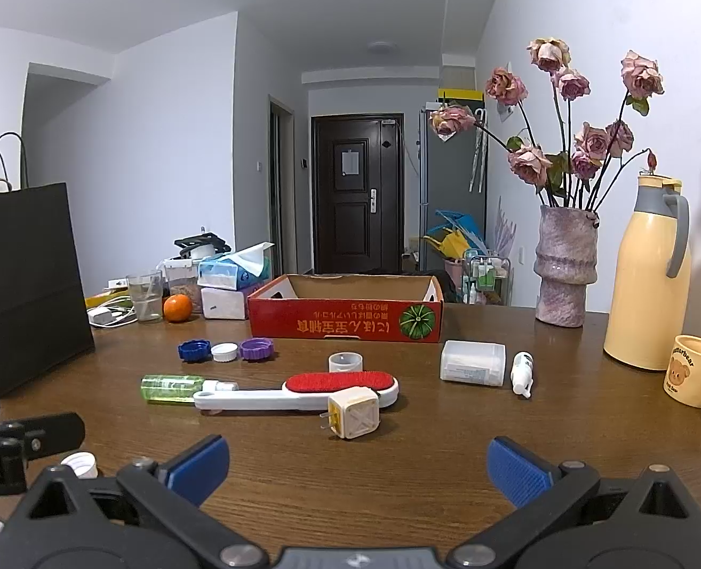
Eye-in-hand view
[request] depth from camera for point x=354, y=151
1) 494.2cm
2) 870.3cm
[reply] 1)
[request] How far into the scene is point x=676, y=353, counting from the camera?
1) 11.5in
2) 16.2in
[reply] 2)
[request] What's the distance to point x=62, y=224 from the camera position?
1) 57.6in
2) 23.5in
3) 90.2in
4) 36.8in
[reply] 2)
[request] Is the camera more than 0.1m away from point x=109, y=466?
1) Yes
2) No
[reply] 1)
